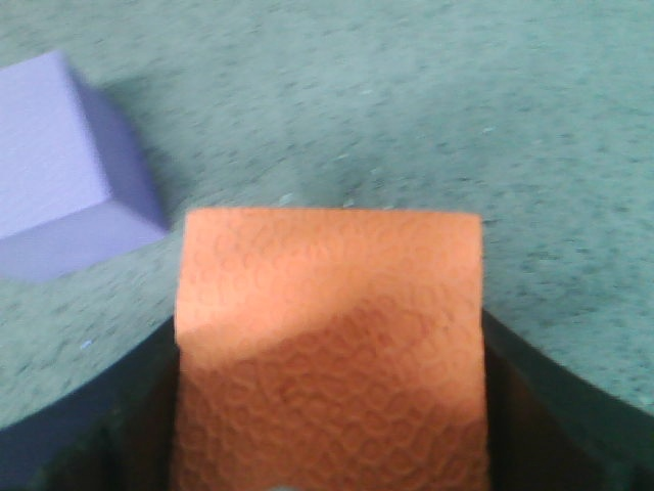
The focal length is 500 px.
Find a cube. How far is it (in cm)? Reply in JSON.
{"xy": [80, 207], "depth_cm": 16.4}
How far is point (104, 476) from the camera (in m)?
0.070
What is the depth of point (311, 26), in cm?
24.7
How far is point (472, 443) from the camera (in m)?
0.087
